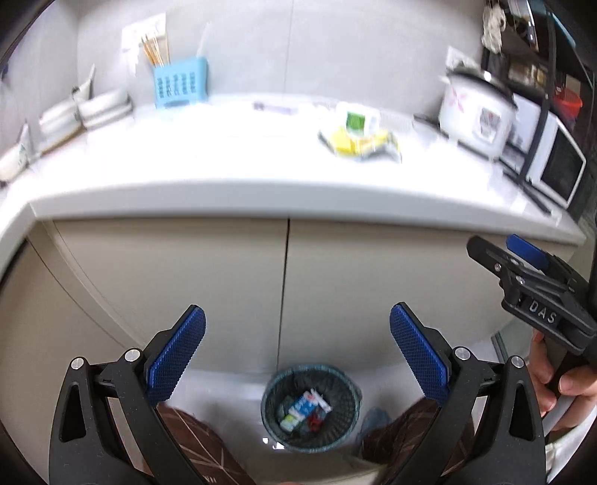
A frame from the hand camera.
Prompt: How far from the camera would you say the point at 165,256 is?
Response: ~27.2 cm.

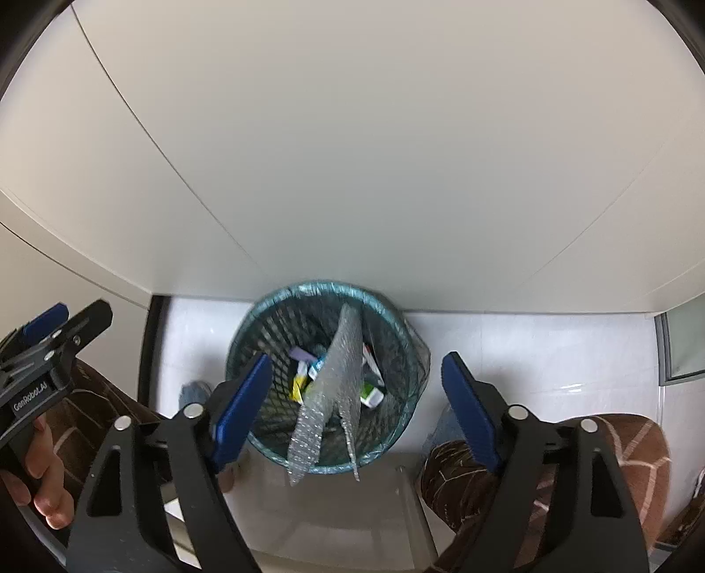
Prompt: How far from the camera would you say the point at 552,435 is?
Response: ~6.1 cm.

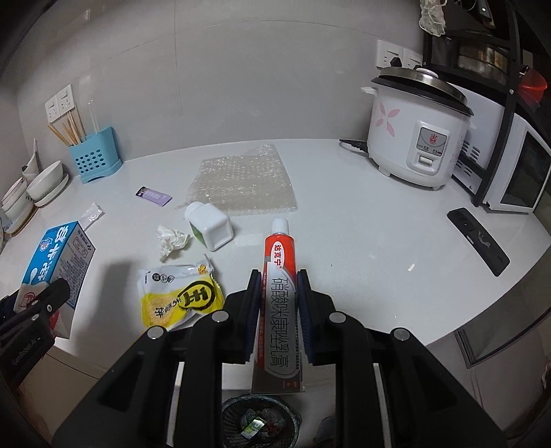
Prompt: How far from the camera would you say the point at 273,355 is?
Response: ~8.2 cm.

